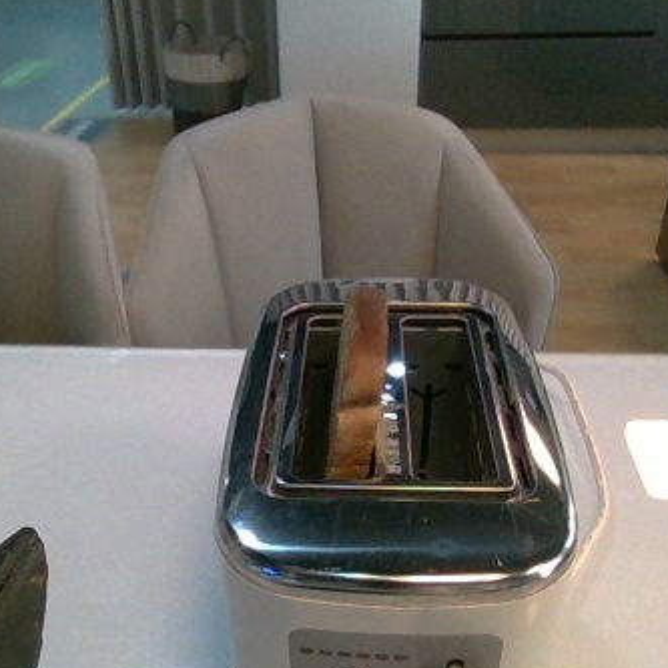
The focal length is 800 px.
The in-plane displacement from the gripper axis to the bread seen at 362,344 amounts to 1.7 cm right and 10.5 cm down.
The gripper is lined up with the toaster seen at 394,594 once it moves 2.4 cm right and 14.8 cm down.
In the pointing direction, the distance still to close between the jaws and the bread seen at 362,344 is 26.5 cm.
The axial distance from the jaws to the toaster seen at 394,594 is 14.4 cm.
